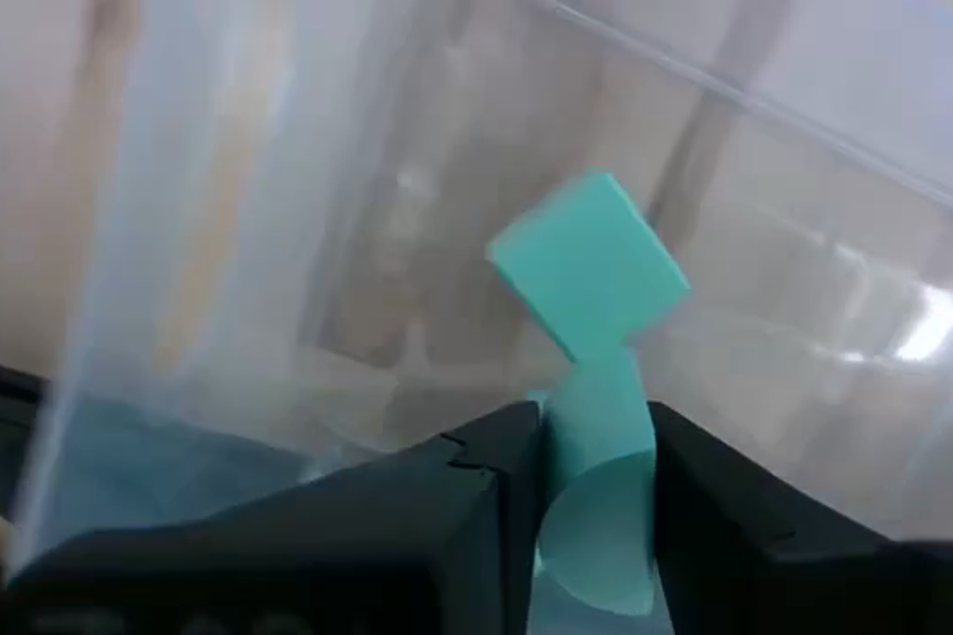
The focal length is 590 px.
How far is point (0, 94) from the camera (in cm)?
13.6
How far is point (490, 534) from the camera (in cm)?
6.1
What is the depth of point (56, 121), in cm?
13.8
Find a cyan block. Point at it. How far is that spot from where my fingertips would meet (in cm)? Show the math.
Where the fingertips would meet: at (587, 433), depth ≈ 11.0 cm
Cyan block: at (582, 258), depth ≈ 11.5 cm
Forward = object depth − fingertip depth = 11.5 − 11.0 = 0.5 cm
Right of the fingertips ≈ 0.0 cm
Down from the fingertips ≈ -3.3 cm
Distance = √(forward² + right² + down²) = √(0.5² + 0.0² + (-3.3)²) = 3.3 cm
